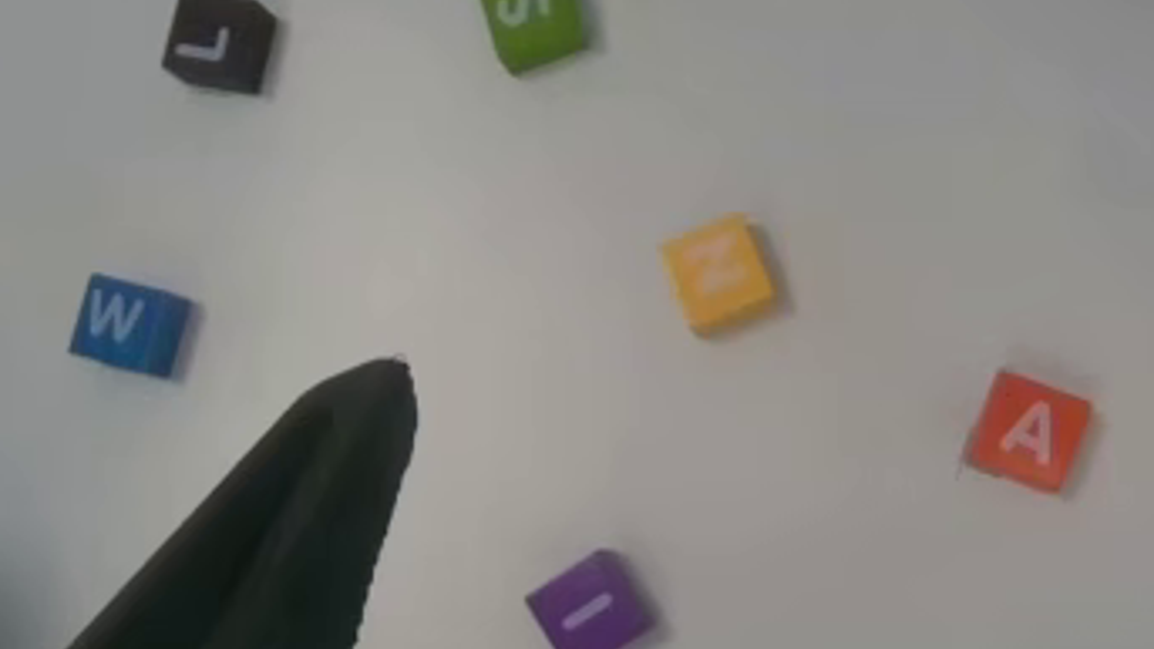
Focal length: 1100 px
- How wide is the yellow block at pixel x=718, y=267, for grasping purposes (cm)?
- about 2.8 cm
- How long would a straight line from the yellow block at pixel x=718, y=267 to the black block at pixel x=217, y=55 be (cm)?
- about 19.2 cm
